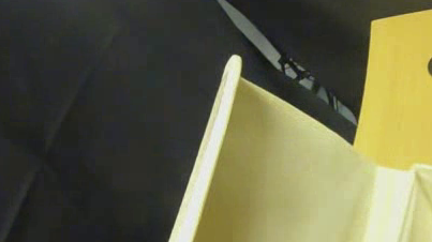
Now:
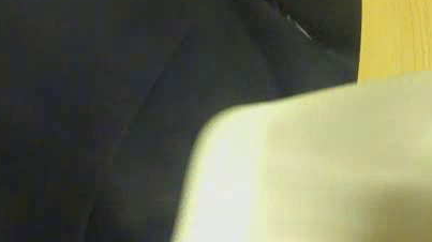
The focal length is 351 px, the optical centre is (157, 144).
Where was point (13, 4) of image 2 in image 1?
[123, 103]
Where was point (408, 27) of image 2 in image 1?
[392, 127]
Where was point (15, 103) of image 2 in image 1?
[124, 173]
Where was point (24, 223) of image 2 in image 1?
out of view
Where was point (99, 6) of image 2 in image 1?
[183, 104]
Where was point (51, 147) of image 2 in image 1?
[147, 204]
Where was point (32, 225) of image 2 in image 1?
out of view
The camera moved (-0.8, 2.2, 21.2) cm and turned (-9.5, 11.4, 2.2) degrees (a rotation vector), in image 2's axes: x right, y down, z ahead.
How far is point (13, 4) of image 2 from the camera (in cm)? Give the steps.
Same point in image 1: (123, 103)
Lens distortion: too large to triangulate
Estimated depth ≈ 40.8 cm
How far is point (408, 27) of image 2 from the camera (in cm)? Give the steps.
Same point in image 1: (392, 127)
Lens distortion: too large to triangulate
Estimated depth ≈ 27.7 cm
